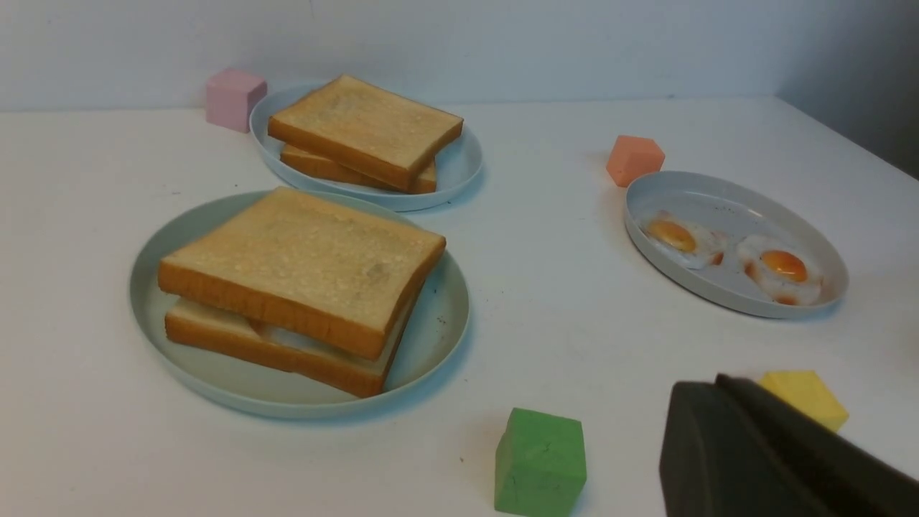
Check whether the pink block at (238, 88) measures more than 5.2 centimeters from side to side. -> No
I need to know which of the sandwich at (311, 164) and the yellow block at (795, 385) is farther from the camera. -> Of the pair the sandwich at (311, 164) and the yellow block at (795, 385), the one farther out is the sandwich.
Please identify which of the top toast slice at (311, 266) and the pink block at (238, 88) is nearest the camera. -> From the camera's viewpoint, the closer of the top toast slice at (311, 266) and the pink block at (238, 88) is the top toast slice.
